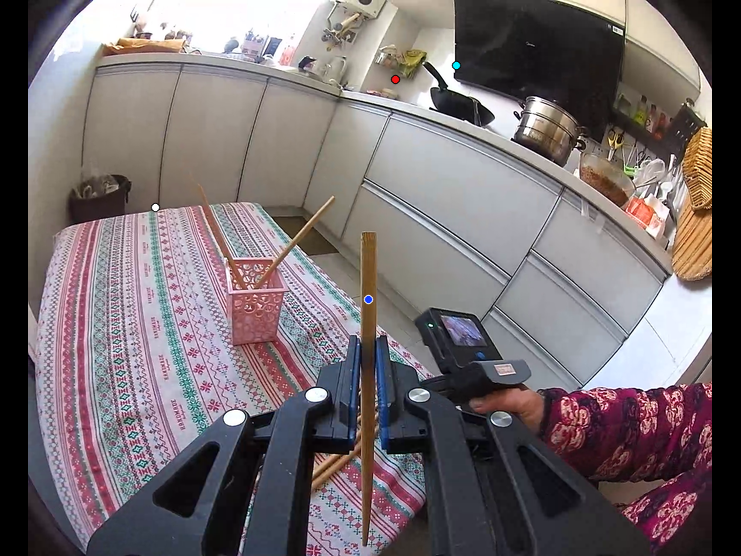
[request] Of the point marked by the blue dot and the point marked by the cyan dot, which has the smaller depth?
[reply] the point marked by the blue dot
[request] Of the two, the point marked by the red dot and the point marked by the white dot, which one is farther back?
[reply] The farther one is the point marked by the red dot.
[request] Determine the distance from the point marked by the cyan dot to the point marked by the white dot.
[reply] Roughly 1.694 m.
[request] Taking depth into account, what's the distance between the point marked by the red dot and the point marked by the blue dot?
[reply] ~1.898 m
